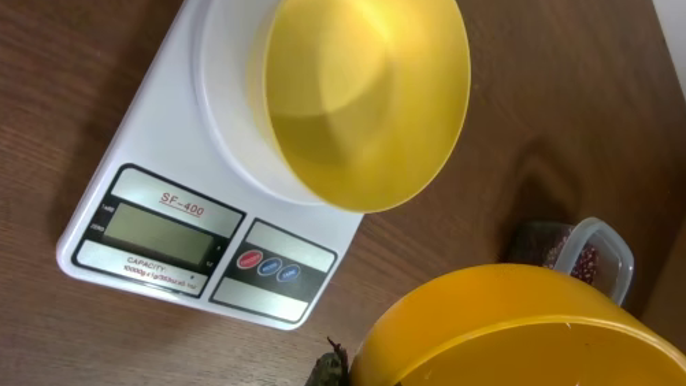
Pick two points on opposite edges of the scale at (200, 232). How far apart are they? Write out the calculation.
Actual size ~ 14.8 cm
Opposite edges: (134, 100), (360, 217)
Apparent size = sqrt((360 - 134)**2 + (217 - 100)**2) = 254 px
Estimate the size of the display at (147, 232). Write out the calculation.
Actual size ~ 4.9 cm
Opposite edges: (111, 219), (205, 253)
Apparent size = sqrt((205 - 111)**2 + (253 - 219)**2) = 100 px
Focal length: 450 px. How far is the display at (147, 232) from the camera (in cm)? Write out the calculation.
Distance from the camera = focal length * actual size / apparent size = 450 * 4.9 / 100 = 22.1 cm
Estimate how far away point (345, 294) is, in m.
0.34
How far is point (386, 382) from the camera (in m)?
0.08
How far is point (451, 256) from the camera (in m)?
0.41
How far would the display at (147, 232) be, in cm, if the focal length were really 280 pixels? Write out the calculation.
Distance from the camera = focal length * actual size / apparent size = 280 * 4.9 / 100 = 13.7 cm
